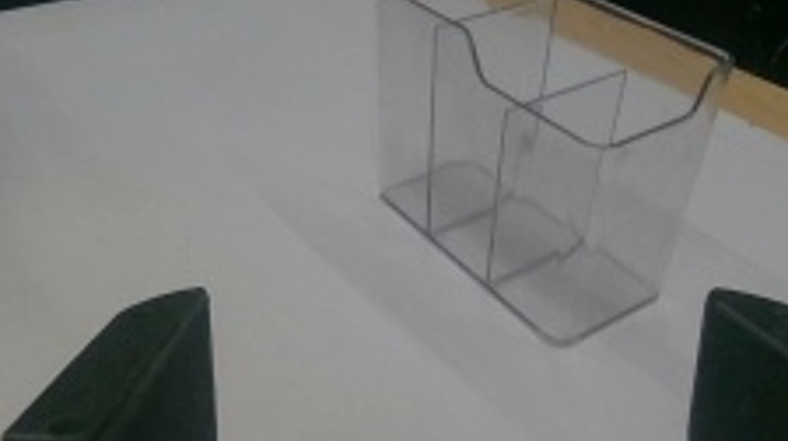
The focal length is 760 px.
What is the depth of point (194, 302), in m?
0.092
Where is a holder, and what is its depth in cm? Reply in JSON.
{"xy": [541, 141], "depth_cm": 25.1}
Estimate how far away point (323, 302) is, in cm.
30.8
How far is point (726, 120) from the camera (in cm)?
42.5
